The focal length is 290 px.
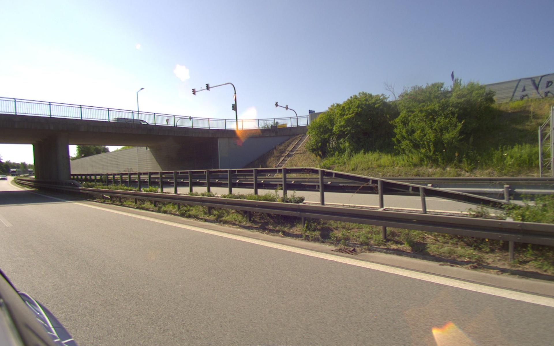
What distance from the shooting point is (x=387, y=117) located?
2493 cm

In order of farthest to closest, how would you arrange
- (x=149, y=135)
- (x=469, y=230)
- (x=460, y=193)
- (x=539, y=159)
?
(x=149, y=135) → (x=539, y=159) → (x=460, y=193) → (x=469, y=230)

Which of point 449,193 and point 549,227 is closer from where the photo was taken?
point 549,227

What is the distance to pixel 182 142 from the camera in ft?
131

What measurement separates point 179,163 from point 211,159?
26.8 feet

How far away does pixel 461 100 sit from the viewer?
19687 mm

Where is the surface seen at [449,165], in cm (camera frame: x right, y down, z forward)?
(1188, -44, 1937)

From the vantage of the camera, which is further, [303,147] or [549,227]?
[303,147]

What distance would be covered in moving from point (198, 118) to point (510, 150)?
28122 millimetres

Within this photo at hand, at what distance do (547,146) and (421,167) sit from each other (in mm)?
6743

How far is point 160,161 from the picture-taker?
150ft

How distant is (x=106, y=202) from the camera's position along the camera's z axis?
16.2 meters

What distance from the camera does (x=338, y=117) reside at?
26644mm

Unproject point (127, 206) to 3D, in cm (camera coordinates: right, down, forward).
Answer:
(-701, 164, 1393)

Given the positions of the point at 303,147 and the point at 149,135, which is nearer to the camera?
the point at 149,135

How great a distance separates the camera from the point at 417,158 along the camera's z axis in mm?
20764

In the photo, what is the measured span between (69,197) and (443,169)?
2685 cm

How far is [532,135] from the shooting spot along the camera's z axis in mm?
18314

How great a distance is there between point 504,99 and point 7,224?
30641 millimetres

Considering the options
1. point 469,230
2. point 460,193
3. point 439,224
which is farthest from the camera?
point 460,193

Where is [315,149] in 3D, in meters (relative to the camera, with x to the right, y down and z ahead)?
(4.24, -2.17, 28.27)

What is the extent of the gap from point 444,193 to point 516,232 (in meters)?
2.05

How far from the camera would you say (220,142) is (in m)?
35.1
